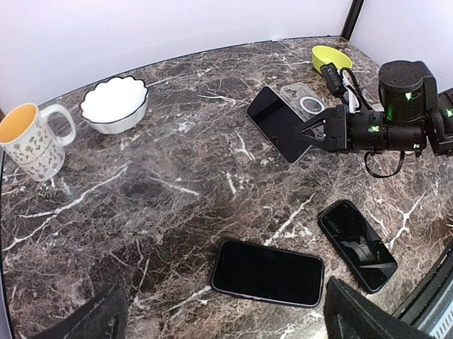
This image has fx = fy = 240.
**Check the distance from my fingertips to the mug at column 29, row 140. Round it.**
36 cm

